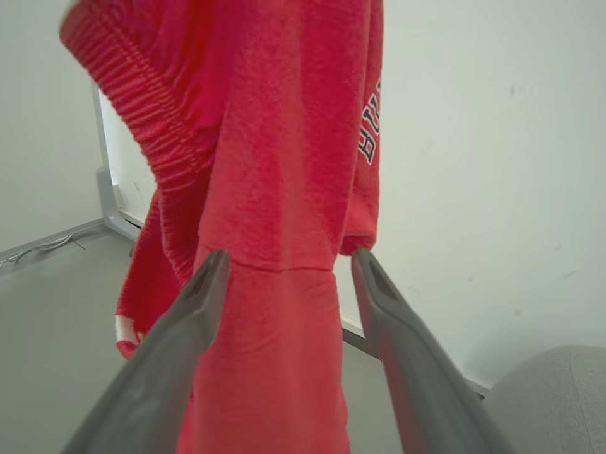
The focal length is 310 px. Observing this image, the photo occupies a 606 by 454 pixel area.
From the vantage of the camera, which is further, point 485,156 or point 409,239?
point 409,239

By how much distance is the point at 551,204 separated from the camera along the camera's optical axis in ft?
1.490

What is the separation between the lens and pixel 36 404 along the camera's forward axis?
0.508 meters

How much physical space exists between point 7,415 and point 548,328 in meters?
0.963

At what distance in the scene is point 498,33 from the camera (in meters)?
0.430

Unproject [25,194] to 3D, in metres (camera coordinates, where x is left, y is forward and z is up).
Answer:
(0.708, 0.757, 0.084)

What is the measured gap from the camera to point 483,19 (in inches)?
17.07

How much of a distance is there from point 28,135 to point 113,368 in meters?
0.597

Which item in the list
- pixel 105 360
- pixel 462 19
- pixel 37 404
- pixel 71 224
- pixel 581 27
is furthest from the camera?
pixel 71 224

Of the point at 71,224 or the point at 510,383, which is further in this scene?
the point at 71,224

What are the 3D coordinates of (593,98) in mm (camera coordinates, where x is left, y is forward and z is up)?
(-385, 398, 172)

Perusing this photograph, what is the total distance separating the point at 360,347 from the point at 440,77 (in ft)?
1.829

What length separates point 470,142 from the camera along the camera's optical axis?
0.486m

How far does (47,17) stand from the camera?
0.683m

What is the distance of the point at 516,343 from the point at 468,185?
0.308 metres

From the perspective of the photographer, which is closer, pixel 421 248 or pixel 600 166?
pixel 600 166

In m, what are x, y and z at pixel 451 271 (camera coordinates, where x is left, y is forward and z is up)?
(-0.276, 0.557, -0.083)

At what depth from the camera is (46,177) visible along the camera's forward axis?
78.2 centimetres

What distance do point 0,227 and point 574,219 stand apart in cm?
120.3

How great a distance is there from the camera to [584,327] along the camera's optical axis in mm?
473

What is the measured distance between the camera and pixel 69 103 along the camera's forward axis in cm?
77.5

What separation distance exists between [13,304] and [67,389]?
0.322m

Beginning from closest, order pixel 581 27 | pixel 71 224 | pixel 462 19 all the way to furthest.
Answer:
pixel 581 27, pixel 462 19, pixel 71 224
